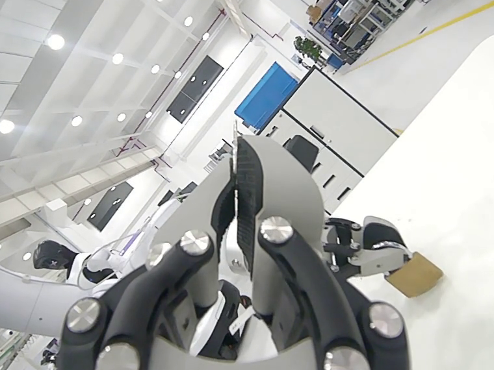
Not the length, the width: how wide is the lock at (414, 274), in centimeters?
4.4 centimeters

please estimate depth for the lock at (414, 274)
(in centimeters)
31.5 centimeters

